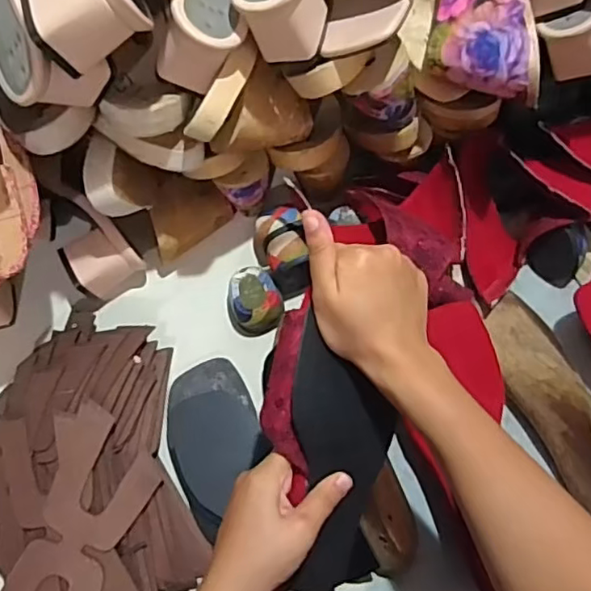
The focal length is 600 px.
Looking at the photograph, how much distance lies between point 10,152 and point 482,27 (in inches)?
15.40

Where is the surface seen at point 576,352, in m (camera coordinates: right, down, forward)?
(0.284, 0.058, 0.596)

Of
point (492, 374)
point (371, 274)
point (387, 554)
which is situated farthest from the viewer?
point (492, 374)

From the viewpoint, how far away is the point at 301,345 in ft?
1.253

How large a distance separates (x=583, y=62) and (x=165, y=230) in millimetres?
406

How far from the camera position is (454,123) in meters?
0.561

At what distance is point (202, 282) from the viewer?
62.5 centimetres

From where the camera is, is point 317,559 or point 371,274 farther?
point 317,559

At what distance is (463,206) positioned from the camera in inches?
22.71

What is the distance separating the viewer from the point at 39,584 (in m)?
0.499

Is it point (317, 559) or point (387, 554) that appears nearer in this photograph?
point (317, 559)

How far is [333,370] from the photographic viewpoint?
1.290 feet

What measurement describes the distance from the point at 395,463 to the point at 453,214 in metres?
0.245

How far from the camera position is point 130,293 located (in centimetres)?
62.1

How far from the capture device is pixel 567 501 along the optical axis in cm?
34.1

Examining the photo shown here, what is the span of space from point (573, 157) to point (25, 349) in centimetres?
57.7

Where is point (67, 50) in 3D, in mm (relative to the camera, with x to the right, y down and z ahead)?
(-143, -154, 379)

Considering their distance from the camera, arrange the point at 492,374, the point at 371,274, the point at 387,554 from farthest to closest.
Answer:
the point at 492,374
the point at 387,554
the point at 371,274

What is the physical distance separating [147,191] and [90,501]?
0.274 metres

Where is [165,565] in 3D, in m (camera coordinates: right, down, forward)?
(-0.110, 0.232, 0.513)

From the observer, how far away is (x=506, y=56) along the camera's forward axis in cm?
47.0

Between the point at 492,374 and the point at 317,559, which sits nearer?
the point at 317,559

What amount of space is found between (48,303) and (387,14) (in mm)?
431
